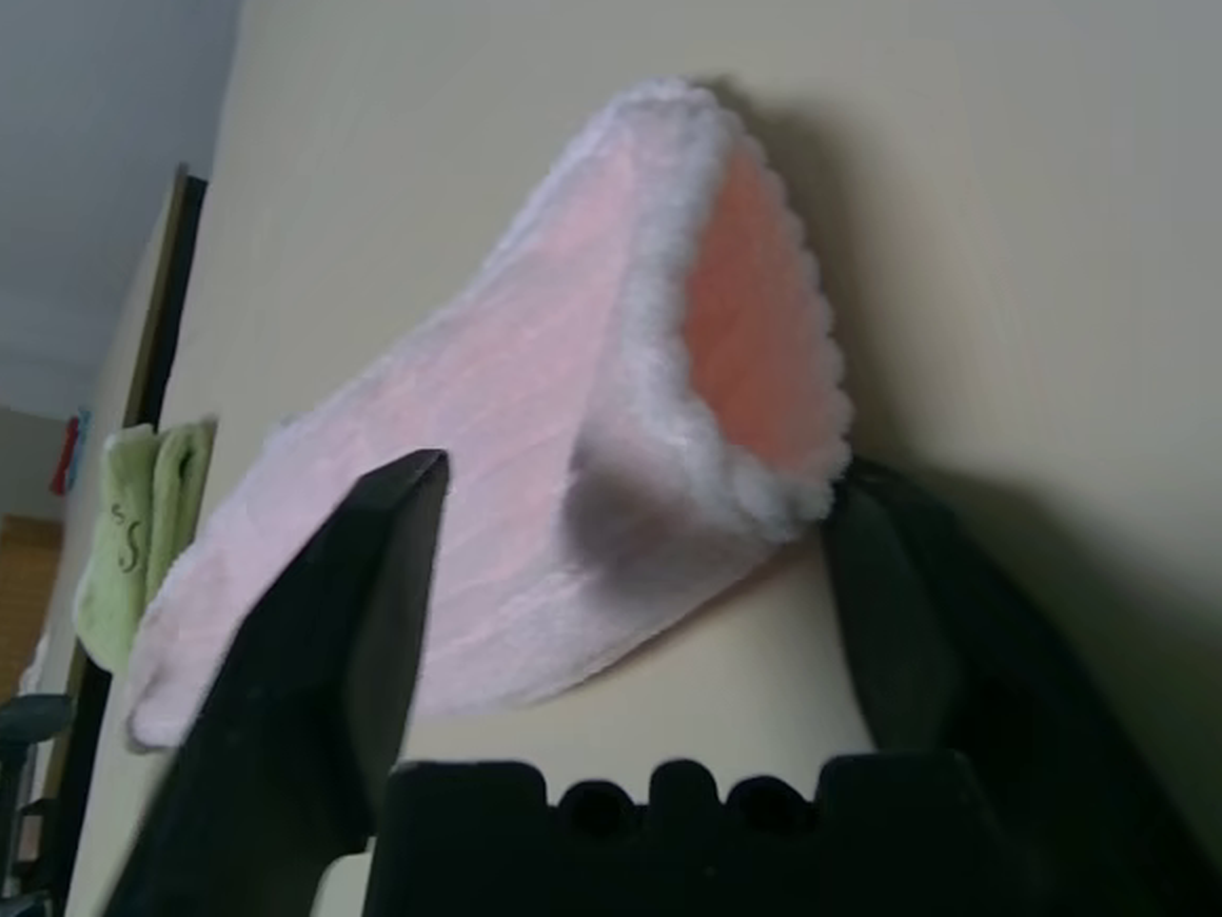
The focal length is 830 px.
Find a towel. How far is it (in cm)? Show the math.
Position in the image: (154, 475)
Edges: (116, 672), (159, 438)
Apparent size = √((159 − 116)² + (672 − 438)²) = 238 px
Actual size ≈ 16.0 cm
Distance from the camera = focal length × actual size ÷ apparent size = 830 × 16.0 ÷ 238 = 55.8 cm
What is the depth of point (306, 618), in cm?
8.4
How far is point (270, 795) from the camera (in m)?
0.072
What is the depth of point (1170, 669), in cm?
8.4
